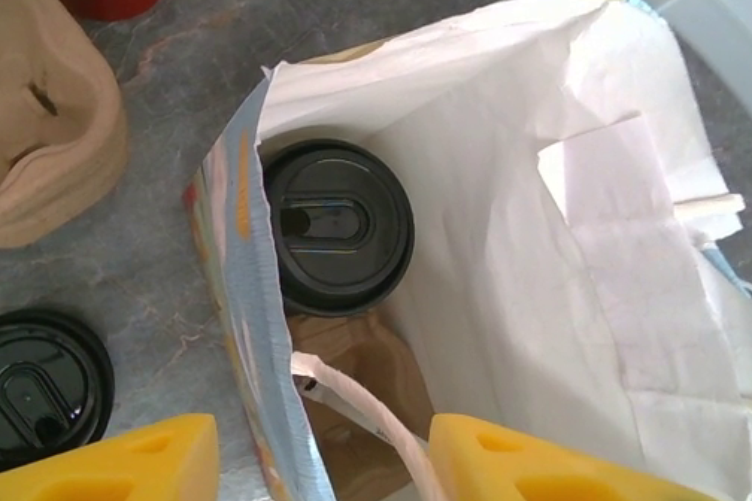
Prompt: What depth does the camera see the tall white-lined paper bag near (561, 252) at, in meters? Tell me briefly.
Response: Looks like 0.225 meters.

Prompt: Which side of the fingers is the tall white-lined paper bag near (561, 252) on, and how far over, in meters? Tell me briefly.
Response: Close to 0.092 meters to the right.

